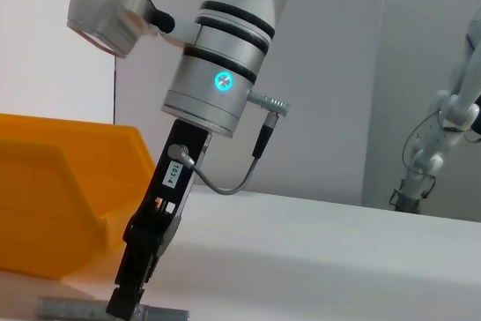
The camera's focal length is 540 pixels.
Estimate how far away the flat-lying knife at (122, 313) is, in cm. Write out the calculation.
True span ≈ 11.3 cm
Edge pixels: (36, 308), (188, 318)
Apparent span = √((188 - 36)² + (318 - 308)²) = 152 px
Depth = focal length · true span / apparent span = 540 · 11.3 / 152 = 40.1 cm
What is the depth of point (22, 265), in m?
0.46
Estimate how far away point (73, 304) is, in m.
0.40
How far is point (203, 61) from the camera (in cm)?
34.4
